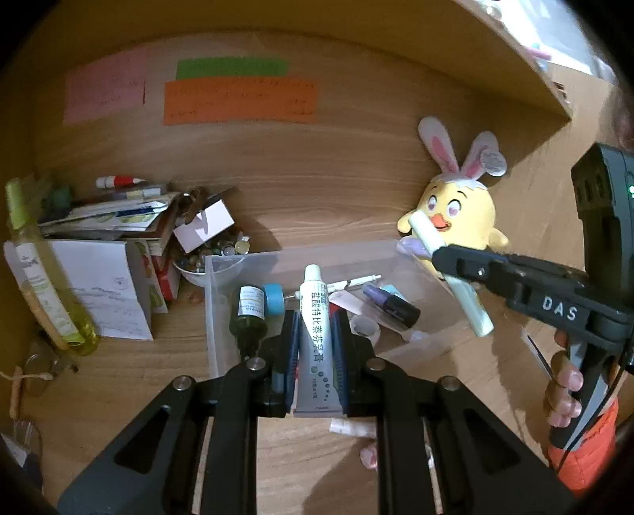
**Question:** Range to the pale green stick at (471, 306)? Round it.
**Answer:** Its depth is about 5 inches.

**Question:** what is distance of the blue tape roll at (274, 299) to the camera
Round it.
**Answer:** It's roughly 11 inches from the lens.

**Question:** The purple marker at (390, 305) or the dark green bottle at (249, 317), which one's closer?
**Answer:** the dark green bottle

**Question:** Tell me how far it is between the wooden desk at (337, 198) and the blue tape roll at (274, 299). Round it.
**Answer:** It comes to 8 inches.

**Question:** Can you tell me whether the white pen at (357, 282) or the wooden desk at (337, 198) is closer to the camera?
**Answer:** That's the white pen.

